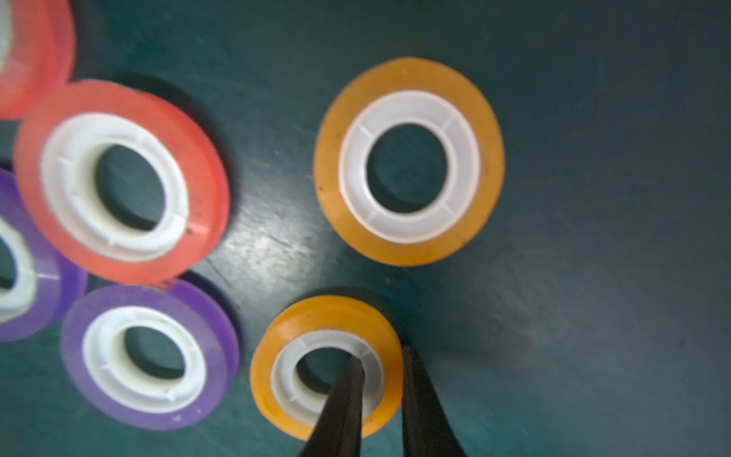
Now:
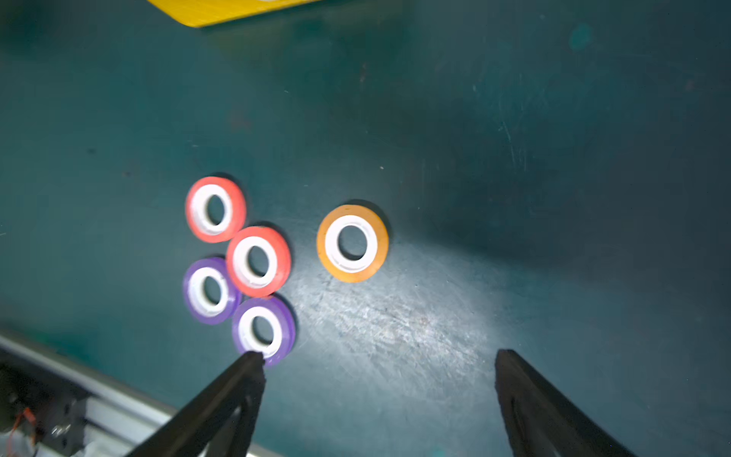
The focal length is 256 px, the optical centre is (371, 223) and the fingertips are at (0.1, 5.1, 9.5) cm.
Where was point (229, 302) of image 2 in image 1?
[44, 289]
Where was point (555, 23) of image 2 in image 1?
out of view
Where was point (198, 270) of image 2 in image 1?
out of view
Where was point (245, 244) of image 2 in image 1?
[80, 137]
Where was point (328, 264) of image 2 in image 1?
[340, 214]
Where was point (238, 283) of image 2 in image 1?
[72, 246]
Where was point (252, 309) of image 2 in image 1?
[117, 311]
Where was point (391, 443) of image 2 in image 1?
out of view
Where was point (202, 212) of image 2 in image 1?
out of view
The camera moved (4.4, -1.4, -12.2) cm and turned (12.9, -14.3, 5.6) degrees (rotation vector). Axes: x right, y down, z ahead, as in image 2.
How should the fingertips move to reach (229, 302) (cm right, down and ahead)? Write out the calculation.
Same point in image 1: (44, 289)
Lens distortion: small
Without the rotation = (44, 289) rotated by (-12.9, 14.3, -5.6) degrees = (163, 356)
Shift in x = 163 − 229 = -66 px
Pixels from centre = 163 − 371 = -208 px
Depth = (focal length × move right − pixels from centre × move ahead) ÷ shift = (256 × 4.4 − (-208) × (-12.2)) ÷ (-66) = (1126.4 − 2537.6) ÷ (-66) = -1411.2 ÷ (-66) = 21.4 cm
Right of the camera ≈ -11.9 cm
Down from the camera ≈ 6.1 cm
Offset = (right, down, depth) − fingertips = (-11.9, 6.1, 21.4) − (0.1, 5.1, 9.5) = (-12.0, 1.0, 11.9) cm
Between the fingers? no
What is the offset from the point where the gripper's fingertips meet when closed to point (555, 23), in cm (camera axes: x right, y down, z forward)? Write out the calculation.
Same point in image 1: out of view, so can't triangulate
Estimated depth ≈ 16.4 cm
Right of the camera ≈ 11.8 cm
Down from the camera ≈ -12.0 cm
Offset = (right, down, depth) − fingertips = (11.8, -12.0, 16.4) − (0.1, 5.1, 9.5) = (11.7, -17.1, 6.9) cm
Between the fingers? no
